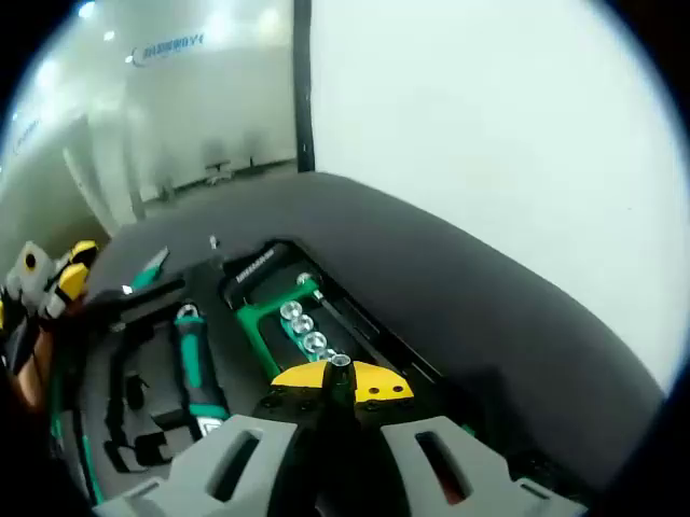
Query: Give the 3D distance separating the green holder at (251, 325) and the green-handled driver at (192, 361). In inches, please. Leave out the unit.
Result: 2.1
Query: Find the depth of the green holder at (251, 325). In inches, please. Leave out the unit.
Result: 6.1
Query: Is it more than 0.9 inches from the camera to point (256, 436)?
Result: yes
Query: Which is nearest the camera out of the small shiny socket at (340, 361) and point (198, 91)?
Result: small shiny socket at (340, 361)
Query: What's the range from the camera to the green-handled driver at (192, 361) (inches)? Leave out the unit.
Result: 4.8
Query: Depth reading at point (309, 231) (inches)? Leave out the unit.
Result: 13.8
